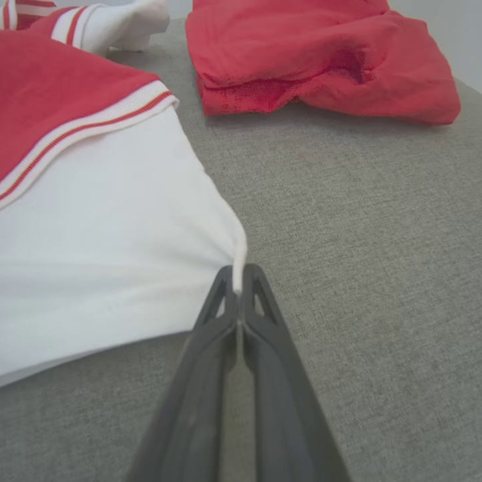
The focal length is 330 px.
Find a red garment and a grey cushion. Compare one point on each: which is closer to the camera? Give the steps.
Red garment: pixel (339, 54), depth ≈ 16.6 cm
Grey cushion: pixel (472, 272), depth ≈ 13.9 cm
Compare the depths: 13.9 < 16.6
Closer to the camera: grey cushion
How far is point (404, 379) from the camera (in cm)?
11.5
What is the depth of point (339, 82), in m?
0.168
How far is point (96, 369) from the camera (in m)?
0.114
